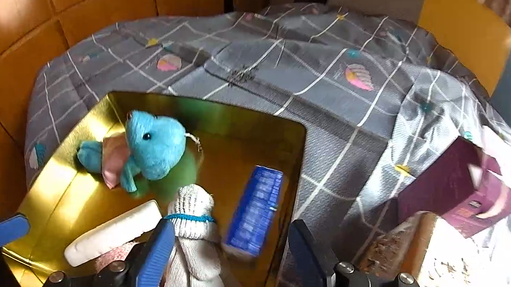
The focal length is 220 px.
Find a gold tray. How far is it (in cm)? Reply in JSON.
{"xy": [52, 172], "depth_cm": 21.8}
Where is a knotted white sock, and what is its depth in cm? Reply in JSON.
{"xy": [196, 237], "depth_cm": 16.5}
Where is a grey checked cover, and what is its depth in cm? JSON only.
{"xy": [304, 71], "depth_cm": 35.7}
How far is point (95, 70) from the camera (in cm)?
43.9
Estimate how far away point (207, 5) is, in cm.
87.9
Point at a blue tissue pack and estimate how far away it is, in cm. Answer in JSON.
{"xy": [254, 211], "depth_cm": 16.5}
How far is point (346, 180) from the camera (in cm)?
22.7
